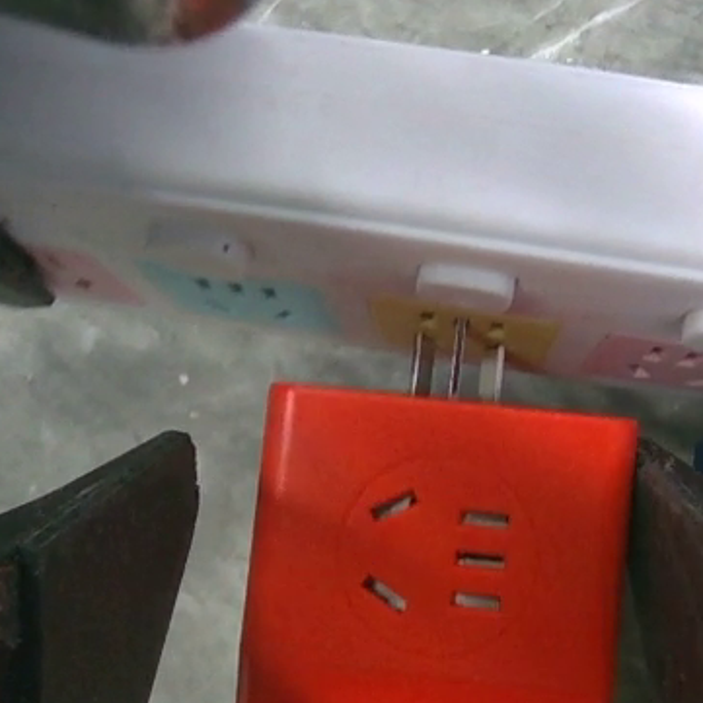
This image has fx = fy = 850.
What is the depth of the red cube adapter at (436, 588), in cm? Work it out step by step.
Real size ≈ 5.6 cm
Endpoints: (252, 567), (617, 609)
Size in the image = √((617 − 252)² + (609 − 567)²) = 367 px
Depth = focal length × real size ÷ size in the image = 850 × 5.6 ÷ 367 = 13.0 cm
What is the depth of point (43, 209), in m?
0.126
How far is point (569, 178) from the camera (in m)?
0.115
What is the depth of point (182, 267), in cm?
13.8
